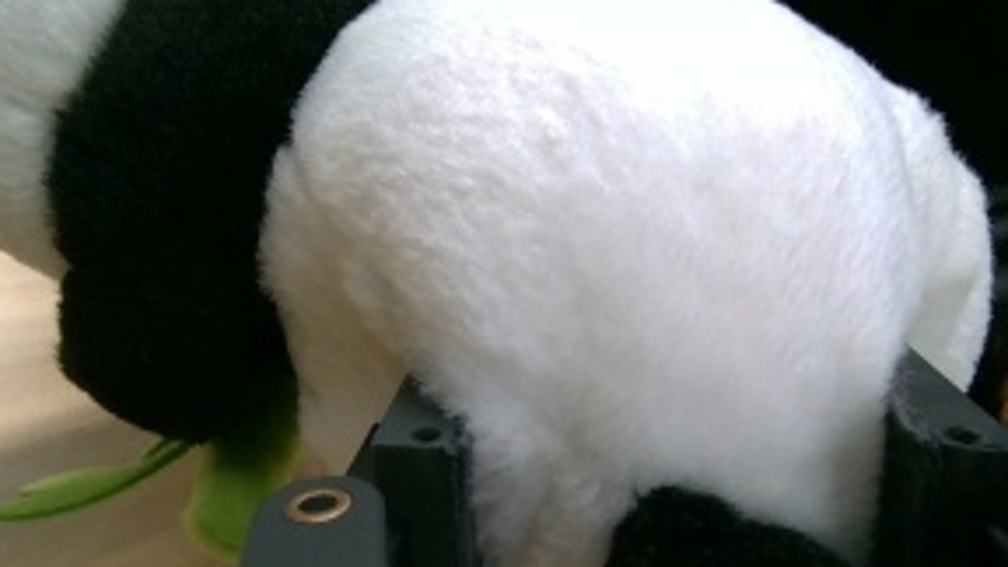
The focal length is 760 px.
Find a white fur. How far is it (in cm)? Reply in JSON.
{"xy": [628, 211], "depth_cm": 7.9}
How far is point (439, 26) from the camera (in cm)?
8.3
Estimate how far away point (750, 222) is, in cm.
7.9
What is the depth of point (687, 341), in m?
0.080
